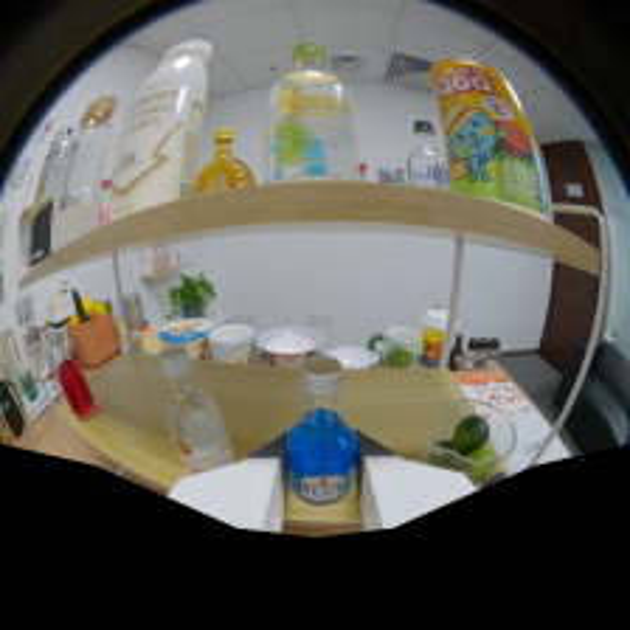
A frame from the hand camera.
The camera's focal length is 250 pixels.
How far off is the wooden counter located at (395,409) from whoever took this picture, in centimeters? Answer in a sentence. The range from the camera to the wooden counter located at (395,409) is 21.8 centimeters.
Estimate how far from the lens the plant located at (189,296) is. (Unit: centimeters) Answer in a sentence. In camera coordinates, the plant located at (189,296) has a depth of 127.5 centimeters.
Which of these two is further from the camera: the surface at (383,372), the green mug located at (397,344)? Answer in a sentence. Ranking the surface at (383,372) and the green mug located at (397,344) by depth, the farther comes out as the green mug located at (397,344).
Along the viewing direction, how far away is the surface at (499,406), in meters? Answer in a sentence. Along the camera's viewing axis, the surface at (499,406) is 0.393 meters out.
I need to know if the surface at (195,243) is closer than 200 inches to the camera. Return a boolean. true
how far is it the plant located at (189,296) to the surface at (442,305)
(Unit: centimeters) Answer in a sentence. Measured in 3D, the distance from the plant located at (189,296) to the surface at (442,305) is 191.2 centimeters.
